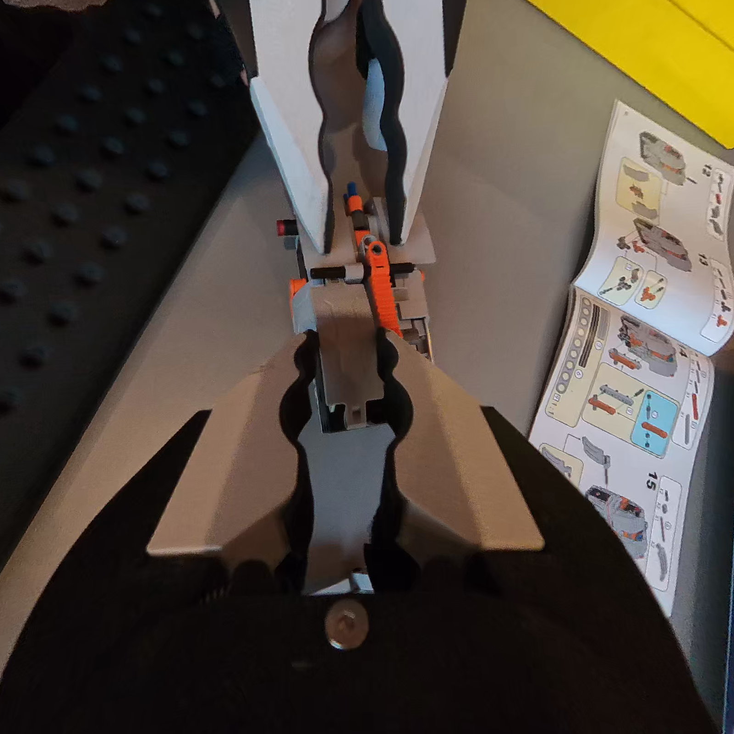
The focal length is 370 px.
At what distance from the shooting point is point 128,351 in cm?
18.9

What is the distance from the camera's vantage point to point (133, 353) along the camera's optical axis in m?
0.188

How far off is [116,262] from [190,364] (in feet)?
0.197

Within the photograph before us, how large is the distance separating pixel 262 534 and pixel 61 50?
1.442 feet

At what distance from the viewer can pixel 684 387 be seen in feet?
0.883

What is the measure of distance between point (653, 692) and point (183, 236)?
22.7cm

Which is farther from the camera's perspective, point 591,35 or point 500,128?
point 591,35

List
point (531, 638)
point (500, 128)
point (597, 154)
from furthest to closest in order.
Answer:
point (597, 154) → point (500, 128) → point (531, 638)

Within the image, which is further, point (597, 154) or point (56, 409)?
point (597, 154)

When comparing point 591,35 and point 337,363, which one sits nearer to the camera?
point 337,363

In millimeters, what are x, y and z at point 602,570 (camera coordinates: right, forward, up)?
(38, 62, -33)

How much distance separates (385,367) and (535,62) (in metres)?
0.324

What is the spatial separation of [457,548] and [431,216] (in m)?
0.230

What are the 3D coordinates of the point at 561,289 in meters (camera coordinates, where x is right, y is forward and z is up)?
(0.137, 0.268, 0.055)

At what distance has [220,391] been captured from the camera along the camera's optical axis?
19.6 cm

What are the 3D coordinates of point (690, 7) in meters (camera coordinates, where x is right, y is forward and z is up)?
(0.227, 0.270, 0.253)

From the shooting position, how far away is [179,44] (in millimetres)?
203

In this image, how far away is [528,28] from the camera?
0.304 m

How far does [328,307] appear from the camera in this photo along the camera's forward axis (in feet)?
0.507

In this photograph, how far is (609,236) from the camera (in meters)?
0.267

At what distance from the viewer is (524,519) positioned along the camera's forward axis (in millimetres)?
69

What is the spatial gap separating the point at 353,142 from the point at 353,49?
74 millimetres

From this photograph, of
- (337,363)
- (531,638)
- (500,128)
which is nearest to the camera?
(531,638)
